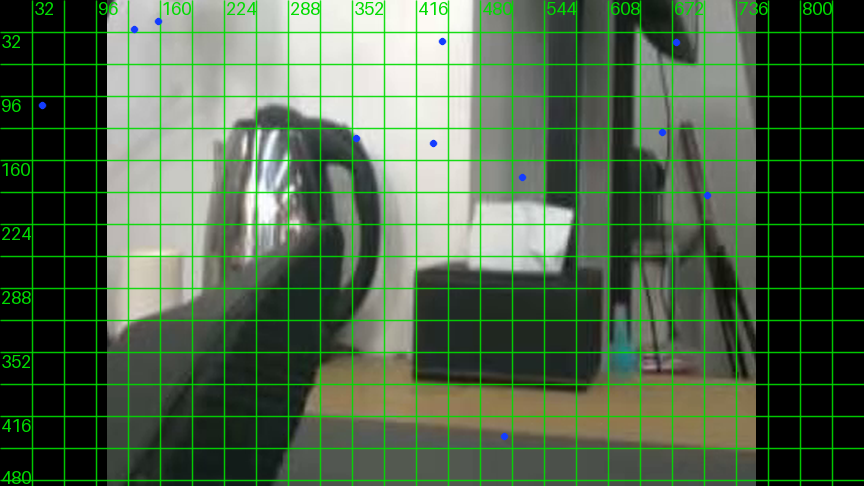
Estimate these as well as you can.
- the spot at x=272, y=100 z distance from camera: 1102mm
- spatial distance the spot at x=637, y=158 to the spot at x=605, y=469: 1480mm
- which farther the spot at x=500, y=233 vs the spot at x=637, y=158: the spot at x=637, y=158
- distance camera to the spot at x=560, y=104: 1067mm
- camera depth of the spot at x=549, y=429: 712mm
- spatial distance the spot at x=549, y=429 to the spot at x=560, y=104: 454mm
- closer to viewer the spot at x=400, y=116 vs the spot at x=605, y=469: the spot at x=605, y=469
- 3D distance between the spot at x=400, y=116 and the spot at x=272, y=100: 189mm
